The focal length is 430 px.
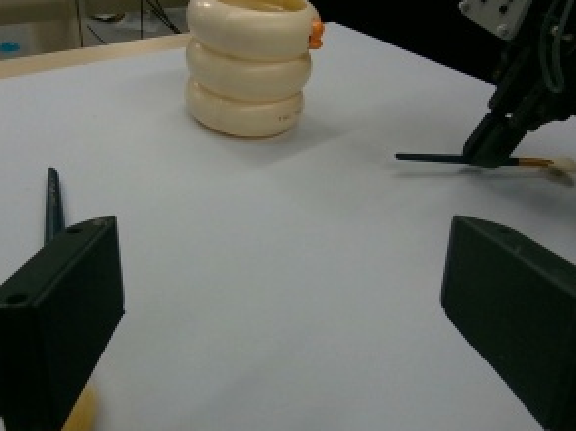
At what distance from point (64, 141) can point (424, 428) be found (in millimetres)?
291

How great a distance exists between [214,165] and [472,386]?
0.21 metres

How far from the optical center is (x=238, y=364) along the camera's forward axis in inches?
7.76

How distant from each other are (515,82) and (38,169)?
1.121 feet

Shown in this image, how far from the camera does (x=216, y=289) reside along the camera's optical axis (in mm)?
228

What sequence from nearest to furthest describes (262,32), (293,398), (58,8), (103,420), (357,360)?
(103,420) < (293,398) < (357,360) < (262,32) < (58,8)

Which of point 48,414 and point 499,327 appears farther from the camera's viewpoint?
point 499,327

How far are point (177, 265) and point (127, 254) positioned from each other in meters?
0.03

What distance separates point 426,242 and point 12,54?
190.9 cm

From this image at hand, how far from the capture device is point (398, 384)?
207 mm

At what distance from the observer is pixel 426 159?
0.35 metres

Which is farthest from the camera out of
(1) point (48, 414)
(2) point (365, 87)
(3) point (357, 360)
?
(2) point (365, 87)

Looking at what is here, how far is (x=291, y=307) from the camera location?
0.751 feet

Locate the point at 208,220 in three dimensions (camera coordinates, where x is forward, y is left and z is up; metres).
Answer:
(0.269, 0.050, -0.003)

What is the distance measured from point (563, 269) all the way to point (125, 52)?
1.728 feet

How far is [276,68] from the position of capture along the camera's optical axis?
0.32m

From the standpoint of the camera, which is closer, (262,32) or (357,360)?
(357,360)

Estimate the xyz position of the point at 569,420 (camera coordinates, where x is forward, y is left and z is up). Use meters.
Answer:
(0.075, -0.046, -0.034)

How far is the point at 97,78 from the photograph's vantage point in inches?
15.49

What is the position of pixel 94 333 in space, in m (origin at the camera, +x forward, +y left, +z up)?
(0.081, 0.038, -0.023)

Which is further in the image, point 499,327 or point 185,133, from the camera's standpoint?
point 185,133

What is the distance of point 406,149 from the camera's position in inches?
15.18

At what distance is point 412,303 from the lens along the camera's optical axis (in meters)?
0.25
